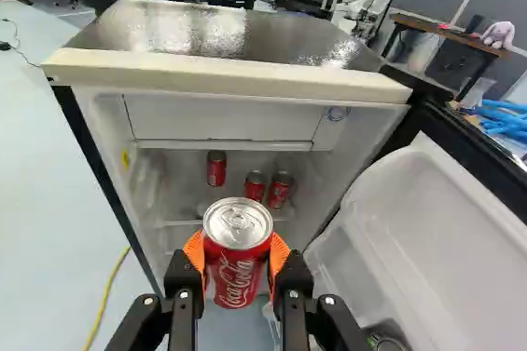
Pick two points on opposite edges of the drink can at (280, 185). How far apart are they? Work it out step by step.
True size ≈ 10.7 cm
Edge pixels: (275, 208), (284, 171)
Size in pixels = sqrt((284 - 275)^2 + (208 - 171)^2) = 38 px
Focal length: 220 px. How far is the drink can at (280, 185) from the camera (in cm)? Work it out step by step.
Depth = focal length * true size / size in pixels = 220 * 10.7 / 38 = 61.9 cm
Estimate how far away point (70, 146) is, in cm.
131.6
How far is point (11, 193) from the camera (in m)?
1.05
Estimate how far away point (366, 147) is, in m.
0.37
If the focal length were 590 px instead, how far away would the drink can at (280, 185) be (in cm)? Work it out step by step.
Depth = focal length * true size / size in pixels = 590 * 10.7 / 38 = 166.1 cm
